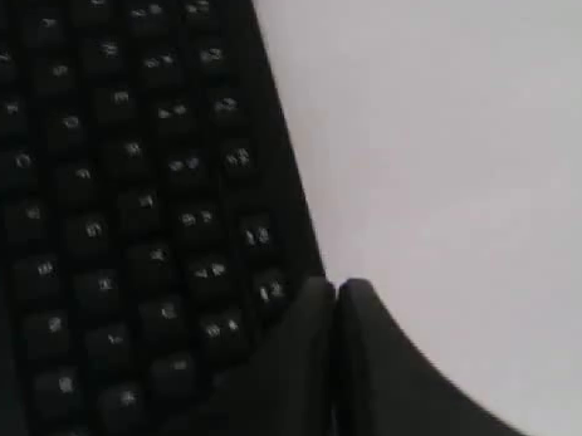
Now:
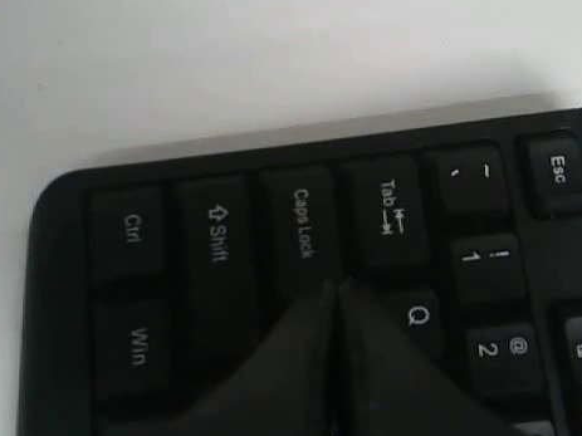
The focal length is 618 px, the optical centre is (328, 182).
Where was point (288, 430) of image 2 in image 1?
on the gripper
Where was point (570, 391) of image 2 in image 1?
[183, 29]
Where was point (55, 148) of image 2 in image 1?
out of view
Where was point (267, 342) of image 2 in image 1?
on the gripper
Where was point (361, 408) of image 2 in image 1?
on the gripper
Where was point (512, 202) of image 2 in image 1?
out of view
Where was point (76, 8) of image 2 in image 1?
out of view
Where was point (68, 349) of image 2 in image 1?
out of view
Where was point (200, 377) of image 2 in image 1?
out of view
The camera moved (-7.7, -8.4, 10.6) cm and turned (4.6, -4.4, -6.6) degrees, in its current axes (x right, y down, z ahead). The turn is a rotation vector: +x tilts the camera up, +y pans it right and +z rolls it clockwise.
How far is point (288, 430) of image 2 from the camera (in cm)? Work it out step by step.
Same point in image 1: it moves with the camera, so can't triangulate
Depth by eye ~ 6.5 cm
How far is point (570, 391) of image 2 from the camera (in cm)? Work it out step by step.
Same point in image 1: (183, 29)
Lens distortion: small
Corrected for the turn = (183, 29) rotated by (-4.6, 4.4, 6.6) degrees = (249, 70)
Disparity in x = 249 - 570 = -321 px
Pixels from centre = 249 - 328 = -79 px
Depth = (focal length * move right - pixels from centre * move ahead) / disparity = (618 * (-7.7) - (-79) * 10.6) / (-321) = (-4758.6 - (-837.4)) / (-321) = -3921.2 / (-321) = 12.2 cm
